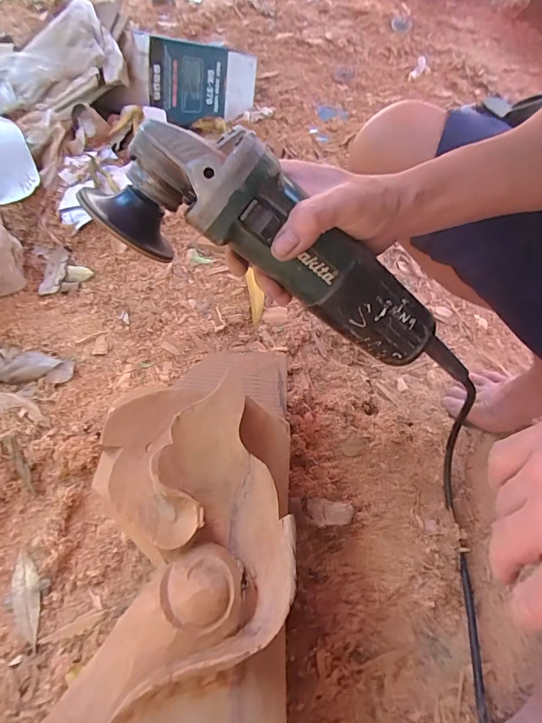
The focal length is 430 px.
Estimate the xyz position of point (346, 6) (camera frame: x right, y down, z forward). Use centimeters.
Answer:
(22.8, -106.8, 126.6)

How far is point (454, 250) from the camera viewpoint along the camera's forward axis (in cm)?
41.9

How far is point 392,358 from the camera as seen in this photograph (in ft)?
1.16

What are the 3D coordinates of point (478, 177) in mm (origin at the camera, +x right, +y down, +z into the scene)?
(154, -137, 318)

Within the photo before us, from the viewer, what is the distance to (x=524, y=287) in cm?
40.8

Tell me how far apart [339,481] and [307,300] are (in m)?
0.28

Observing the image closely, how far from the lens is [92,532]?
502 mm

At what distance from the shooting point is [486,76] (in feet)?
3.51

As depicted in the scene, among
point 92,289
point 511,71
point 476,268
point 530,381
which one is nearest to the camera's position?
point 476,268

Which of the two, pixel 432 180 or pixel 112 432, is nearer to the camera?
pixel 432 180

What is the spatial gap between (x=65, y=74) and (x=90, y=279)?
0.41m

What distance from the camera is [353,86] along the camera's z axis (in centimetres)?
104.7

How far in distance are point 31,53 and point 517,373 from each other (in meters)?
0.99

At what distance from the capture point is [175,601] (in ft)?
0.95

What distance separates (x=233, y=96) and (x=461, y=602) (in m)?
0.98

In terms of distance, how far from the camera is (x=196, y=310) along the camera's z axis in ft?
2.13

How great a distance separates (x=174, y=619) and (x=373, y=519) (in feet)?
0.95

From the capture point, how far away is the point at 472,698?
44.4 centimetres

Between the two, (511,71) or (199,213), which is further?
(511,71)

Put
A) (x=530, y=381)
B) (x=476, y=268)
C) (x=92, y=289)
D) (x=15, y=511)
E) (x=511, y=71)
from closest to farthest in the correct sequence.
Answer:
(x=476, y=268), (x=15, y=511), (x=530, y=381), (x=92, y=289), (x=511, y=71)

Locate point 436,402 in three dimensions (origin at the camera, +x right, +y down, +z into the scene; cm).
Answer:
(23.7, 5.9, 62.3)

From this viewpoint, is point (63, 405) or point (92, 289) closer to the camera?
point (63, 405)

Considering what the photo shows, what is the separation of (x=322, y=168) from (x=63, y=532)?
473 millimetres
